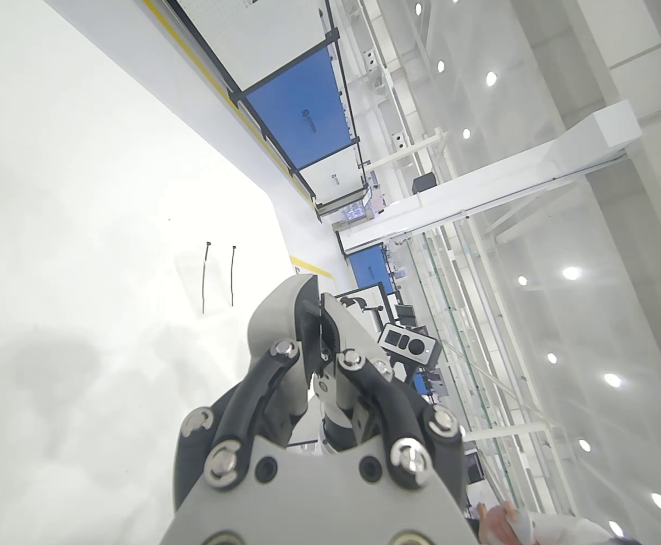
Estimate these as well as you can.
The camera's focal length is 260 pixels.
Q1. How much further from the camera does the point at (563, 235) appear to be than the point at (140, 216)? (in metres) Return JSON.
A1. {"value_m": 2.47}

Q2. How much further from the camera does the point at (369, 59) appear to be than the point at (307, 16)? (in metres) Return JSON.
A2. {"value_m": 2.31}

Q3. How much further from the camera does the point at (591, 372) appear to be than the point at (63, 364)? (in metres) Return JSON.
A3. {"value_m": 2.60}

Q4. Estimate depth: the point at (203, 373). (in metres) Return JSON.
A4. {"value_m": 0.32}

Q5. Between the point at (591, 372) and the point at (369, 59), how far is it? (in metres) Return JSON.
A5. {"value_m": 4.88}

